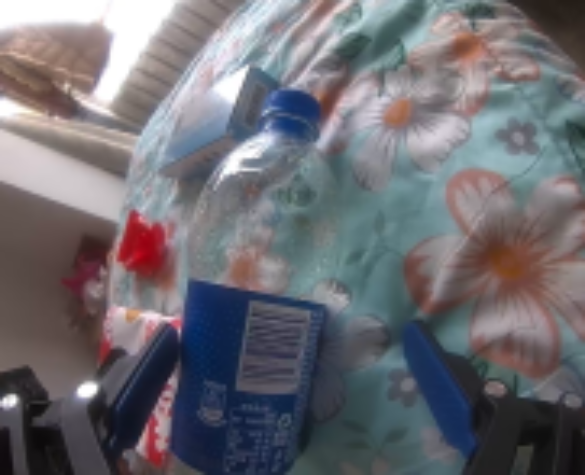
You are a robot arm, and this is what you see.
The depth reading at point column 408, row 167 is 0.125 m.
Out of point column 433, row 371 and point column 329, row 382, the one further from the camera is point column 329, row 382.
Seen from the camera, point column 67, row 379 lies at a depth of 1.235 m.
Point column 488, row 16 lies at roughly 0.108 m from the camera.
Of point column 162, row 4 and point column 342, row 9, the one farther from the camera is point column 162, row 4.
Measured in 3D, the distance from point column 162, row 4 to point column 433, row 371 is 2.432 m.
